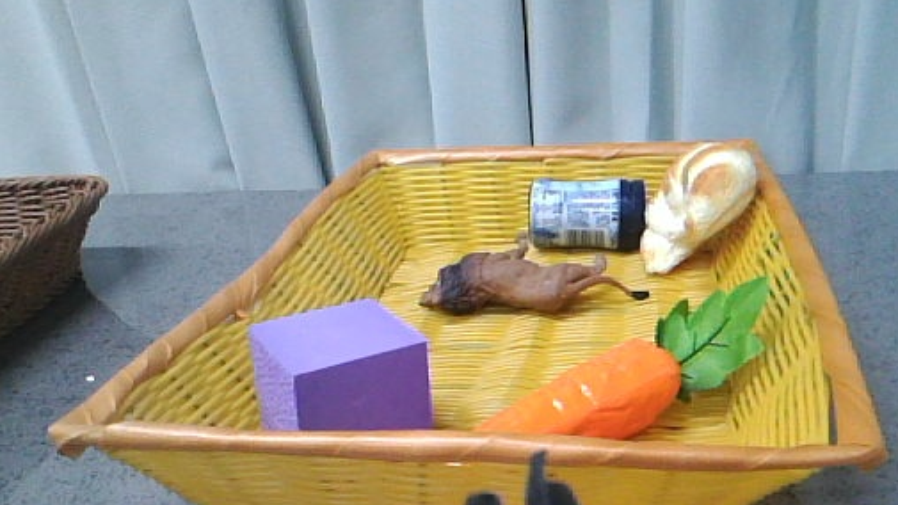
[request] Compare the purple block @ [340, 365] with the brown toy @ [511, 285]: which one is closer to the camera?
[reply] purple block
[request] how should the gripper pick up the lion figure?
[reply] Grip it gently around the middle of the body, keeping clear of the thin tail and legs.
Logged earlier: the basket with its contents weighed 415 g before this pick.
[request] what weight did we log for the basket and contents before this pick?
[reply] 415 g
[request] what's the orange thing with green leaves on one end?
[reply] It's a carrot, probably a fake one.
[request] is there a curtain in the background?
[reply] Yes, a pale curtain hangs behind the table.
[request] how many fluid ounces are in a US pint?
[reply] A US pint is 16 US fluid ounces.
